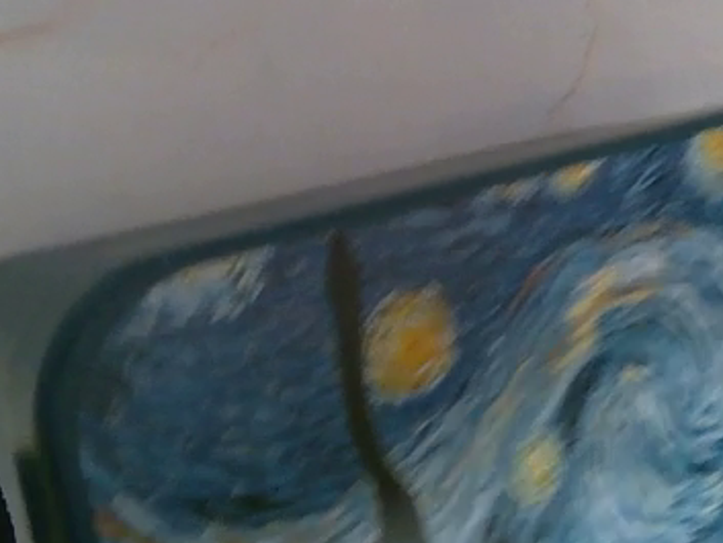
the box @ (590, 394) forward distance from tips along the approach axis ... 2.3 cm
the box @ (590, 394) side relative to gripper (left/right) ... Right
